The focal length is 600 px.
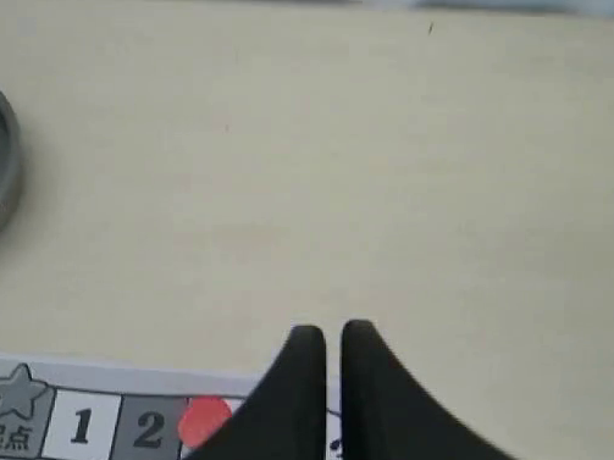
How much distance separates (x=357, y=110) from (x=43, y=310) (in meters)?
0.310

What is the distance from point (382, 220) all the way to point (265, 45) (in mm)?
207

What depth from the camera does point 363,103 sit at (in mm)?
549

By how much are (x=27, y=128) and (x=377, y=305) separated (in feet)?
1.097

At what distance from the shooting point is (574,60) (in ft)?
1.903

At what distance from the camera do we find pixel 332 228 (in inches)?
19.54

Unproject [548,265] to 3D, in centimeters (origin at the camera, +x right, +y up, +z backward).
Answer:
(19.7, -2.9, -49.2)

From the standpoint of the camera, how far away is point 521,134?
0.543 meters

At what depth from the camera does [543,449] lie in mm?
433

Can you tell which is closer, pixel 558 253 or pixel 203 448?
pixel 203 448

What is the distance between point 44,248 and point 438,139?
343mm

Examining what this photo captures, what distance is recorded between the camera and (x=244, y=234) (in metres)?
0.491

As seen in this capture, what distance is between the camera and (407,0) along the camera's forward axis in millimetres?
593

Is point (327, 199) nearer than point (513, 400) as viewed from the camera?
No

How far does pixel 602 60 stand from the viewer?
0.582 meters

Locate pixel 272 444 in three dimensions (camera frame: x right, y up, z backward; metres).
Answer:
(-0.004, -0.026, -0.073)

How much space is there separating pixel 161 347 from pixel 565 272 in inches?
12.79

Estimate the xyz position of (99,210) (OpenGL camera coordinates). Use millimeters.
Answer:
(-170, 16, -494)

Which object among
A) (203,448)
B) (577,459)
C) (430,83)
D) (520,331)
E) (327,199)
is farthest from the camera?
(430,83)

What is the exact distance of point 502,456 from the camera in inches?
2.74

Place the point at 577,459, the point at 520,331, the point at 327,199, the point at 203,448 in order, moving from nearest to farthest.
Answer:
the point at 203,448
the point at 577,459
the point at 520,331
the point at 327,199

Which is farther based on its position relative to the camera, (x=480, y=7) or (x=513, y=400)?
(x=480, y=7)
